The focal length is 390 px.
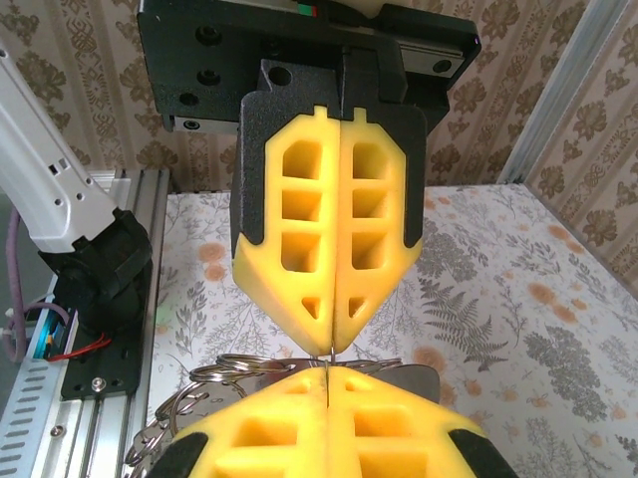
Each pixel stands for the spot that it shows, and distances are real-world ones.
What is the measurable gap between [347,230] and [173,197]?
595 millimetres

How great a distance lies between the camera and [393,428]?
0.236 feet

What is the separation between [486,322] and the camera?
53.1cm

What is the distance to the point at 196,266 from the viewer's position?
540 mm

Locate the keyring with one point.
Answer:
(236, 374)

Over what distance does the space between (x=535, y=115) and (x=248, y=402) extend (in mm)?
884

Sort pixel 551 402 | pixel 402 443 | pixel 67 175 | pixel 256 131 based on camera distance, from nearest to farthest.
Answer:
pixel 402 443 → pixel 256 131 → pixel 67 175 → pixel 551 402

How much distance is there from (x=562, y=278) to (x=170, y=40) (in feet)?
2.223

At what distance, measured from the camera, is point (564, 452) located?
1.357 feet

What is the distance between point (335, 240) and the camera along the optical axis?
104 millimetres

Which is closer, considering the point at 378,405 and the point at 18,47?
the point at 378,405

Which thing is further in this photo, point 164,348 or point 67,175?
point 164,348

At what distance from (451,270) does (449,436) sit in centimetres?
56.5

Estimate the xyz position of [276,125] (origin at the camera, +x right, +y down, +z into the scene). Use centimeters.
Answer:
(-1.2, -2.9, 10.0)

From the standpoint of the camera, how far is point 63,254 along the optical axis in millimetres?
343

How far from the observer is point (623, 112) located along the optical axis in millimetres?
649

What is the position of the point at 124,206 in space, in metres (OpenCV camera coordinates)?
(-0.310, -0.050, 0.606)

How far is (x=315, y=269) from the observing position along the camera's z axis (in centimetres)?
10.4
